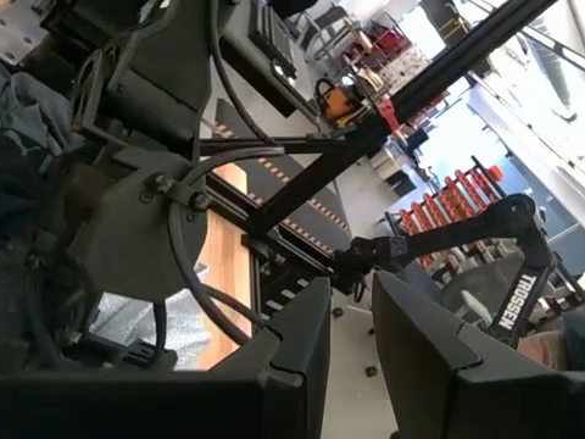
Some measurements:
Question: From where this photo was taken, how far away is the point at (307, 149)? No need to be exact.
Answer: Roughly 61 centimetres from the viewpoint.

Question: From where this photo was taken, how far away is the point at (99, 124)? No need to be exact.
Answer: Roughly 24 centimetres from the viewpoint.

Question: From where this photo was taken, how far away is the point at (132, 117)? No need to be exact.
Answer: Roughly 24 centimetres from the viewpoint.

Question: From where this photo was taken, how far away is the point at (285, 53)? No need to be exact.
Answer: Roughly 104 centimetres from the viewpoint.

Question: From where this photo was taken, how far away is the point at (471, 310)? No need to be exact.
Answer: Roughly 194 centimetres from the viewpoint.

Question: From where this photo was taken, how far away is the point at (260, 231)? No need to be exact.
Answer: Roughly 71 centimetres from the viewpoint.

